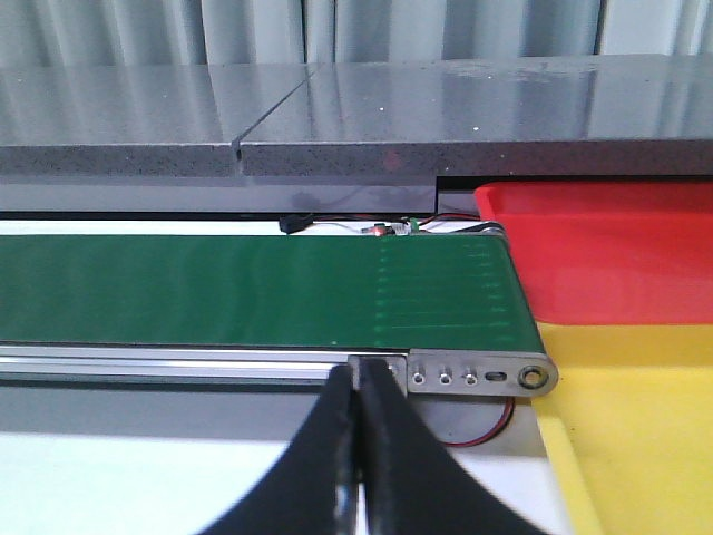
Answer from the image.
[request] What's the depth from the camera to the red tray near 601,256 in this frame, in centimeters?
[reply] Looks like 52.3 cm.
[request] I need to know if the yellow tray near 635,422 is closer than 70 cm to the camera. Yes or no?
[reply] Yes.
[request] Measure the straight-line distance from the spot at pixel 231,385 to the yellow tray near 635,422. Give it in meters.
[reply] Around 0.262 m.
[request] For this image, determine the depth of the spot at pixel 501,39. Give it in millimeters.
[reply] 1191 mm.
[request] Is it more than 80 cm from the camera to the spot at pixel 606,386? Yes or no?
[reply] No.
